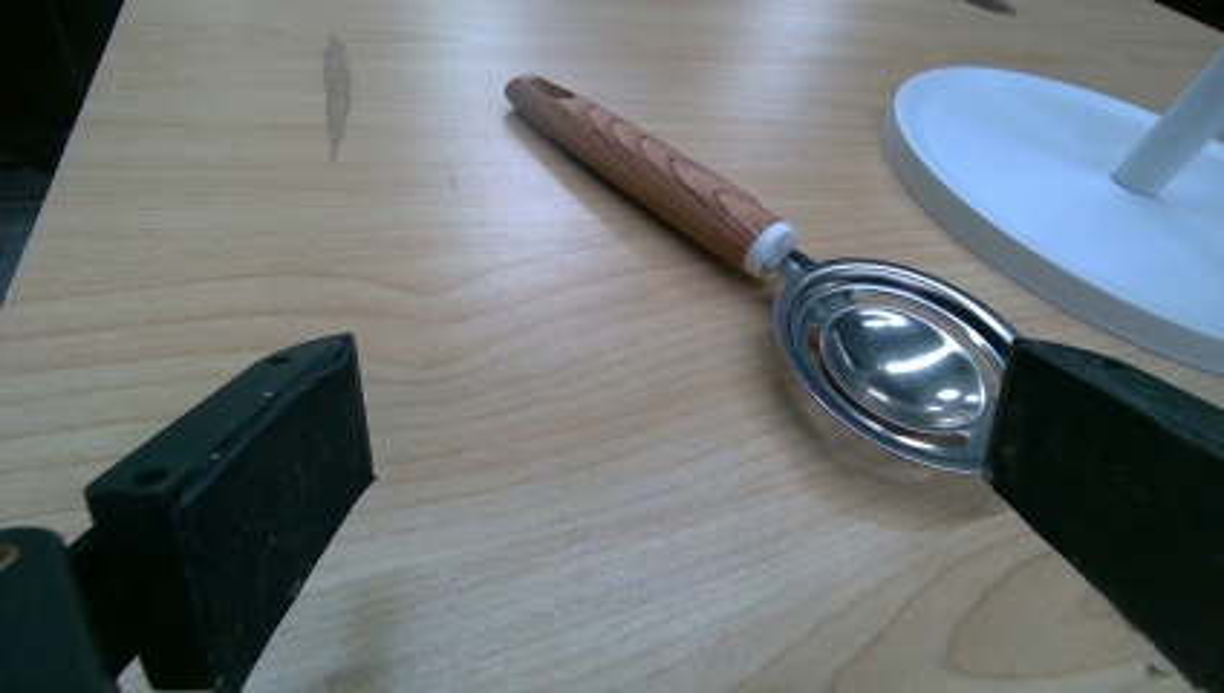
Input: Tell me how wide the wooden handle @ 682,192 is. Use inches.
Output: about 0.7in
